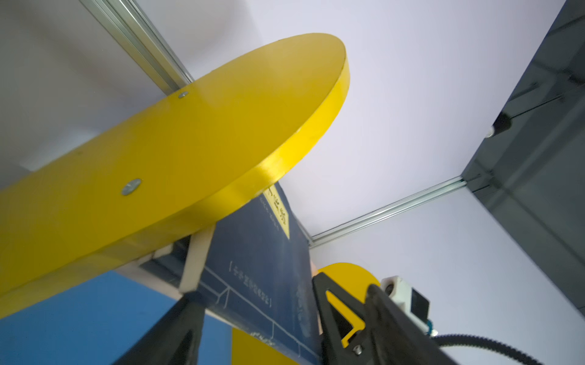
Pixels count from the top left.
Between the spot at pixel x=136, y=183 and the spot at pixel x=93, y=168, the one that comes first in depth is the spot at pixel x=136, y=183.
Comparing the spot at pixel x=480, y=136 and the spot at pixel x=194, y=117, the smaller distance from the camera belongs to the spot at pixel x=194, y=117.
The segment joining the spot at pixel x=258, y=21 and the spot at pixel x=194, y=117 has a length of 16.4 centimetres.
